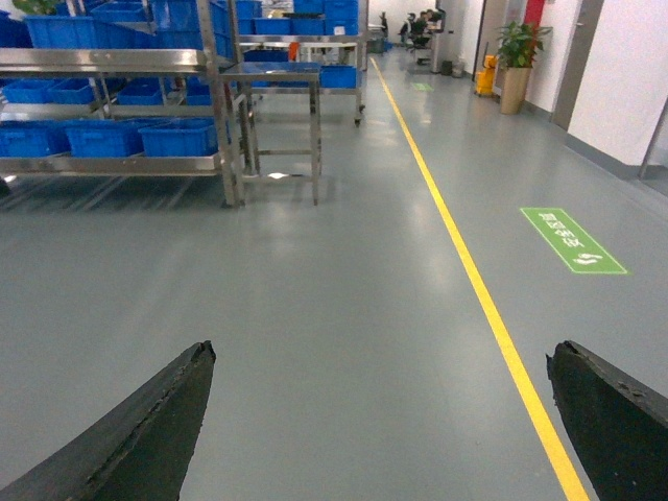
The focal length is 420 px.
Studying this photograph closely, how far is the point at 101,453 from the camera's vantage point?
6.4 cm

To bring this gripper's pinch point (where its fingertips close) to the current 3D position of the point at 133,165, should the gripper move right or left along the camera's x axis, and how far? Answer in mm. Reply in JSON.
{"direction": "left", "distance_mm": 1170}

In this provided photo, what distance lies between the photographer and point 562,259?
2082 mm

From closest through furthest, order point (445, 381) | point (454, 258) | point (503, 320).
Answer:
point (445, 381) < point (503, 320) < point (454, 258)

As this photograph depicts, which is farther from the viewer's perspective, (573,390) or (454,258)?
(454,258)

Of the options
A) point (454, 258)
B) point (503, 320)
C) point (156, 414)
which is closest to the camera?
point (156, 414)

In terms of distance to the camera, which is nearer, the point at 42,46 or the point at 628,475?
the point at 628,475

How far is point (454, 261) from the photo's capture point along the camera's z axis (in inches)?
81.33

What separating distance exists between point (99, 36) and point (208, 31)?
54.5 cm

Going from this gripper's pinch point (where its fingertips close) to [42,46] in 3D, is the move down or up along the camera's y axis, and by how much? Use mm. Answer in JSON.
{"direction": "up", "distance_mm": 1076}

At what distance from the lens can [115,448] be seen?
0.07 meters

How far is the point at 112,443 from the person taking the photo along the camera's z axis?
0.07 meters

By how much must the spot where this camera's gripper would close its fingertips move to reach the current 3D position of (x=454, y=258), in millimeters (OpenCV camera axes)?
(549, -21, 1985)

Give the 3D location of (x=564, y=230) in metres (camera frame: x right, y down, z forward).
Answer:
(1.254, -0.157, 2.367)

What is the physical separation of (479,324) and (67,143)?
2504 mm

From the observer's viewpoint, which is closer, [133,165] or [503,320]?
[503,320]

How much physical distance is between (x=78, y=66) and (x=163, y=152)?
542mm

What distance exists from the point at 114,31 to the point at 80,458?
9.080ft

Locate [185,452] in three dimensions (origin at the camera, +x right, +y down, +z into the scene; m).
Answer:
(-0.032, 0.040, 0.086)

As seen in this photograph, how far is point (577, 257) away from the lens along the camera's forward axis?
2104 millimetres

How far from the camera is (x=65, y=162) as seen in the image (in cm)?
232.0

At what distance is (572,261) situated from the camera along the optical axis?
81.57 inches

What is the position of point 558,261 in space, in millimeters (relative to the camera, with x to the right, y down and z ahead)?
(1071, 18, 2071)

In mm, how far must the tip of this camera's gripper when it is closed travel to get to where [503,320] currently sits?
1703

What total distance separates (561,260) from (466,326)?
0.78 m

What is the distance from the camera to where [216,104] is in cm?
228.2

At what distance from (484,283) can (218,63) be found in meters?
1.82
